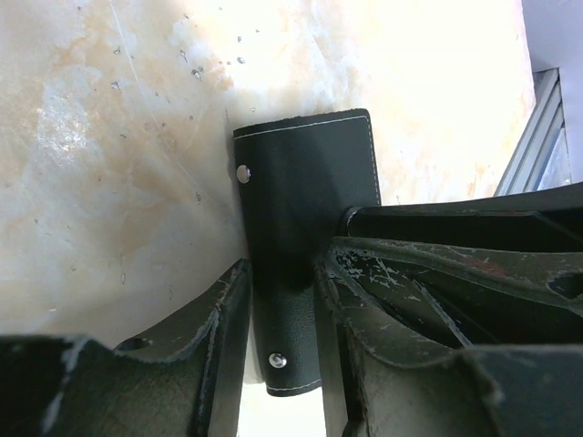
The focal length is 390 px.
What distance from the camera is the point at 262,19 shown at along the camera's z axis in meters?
0.15

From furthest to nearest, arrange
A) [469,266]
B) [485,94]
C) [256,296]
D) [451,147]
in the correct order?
[485,94], [451,147], [256,296], [469,266]

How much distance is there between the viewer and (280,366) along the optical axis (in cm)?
15.6

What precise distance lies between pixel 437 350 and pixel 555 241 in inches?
3.05

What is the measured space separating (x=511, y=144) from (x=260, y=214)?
0.32 m

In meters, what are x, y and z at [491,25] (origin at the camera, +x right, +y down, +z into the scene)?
(0.162, -0.158, 0.323)

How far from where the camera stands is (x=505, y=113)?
0.36 meters

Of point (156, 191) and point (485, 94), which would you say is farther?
point (485, 94)

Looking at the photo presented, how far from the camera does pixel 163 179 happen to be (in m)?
0.13

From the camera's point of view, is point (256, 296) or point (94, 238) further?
point (256, 296)

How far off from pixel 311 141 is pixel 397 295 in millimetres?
66

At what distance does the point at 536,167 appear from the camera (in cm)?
42.2

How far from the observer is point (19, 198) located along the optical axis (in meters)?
0.10

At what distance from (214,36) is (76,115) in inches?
2.27

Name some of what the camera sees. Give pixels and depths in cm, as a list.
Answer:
- card holder (310, 173): 15.3 cm

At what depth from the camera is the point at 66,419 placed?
0.03 meters

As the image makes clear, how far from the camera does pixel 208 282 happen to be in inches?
5.63

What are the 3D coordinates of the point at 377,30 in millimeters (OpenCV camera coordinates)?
(46, -100, 210)
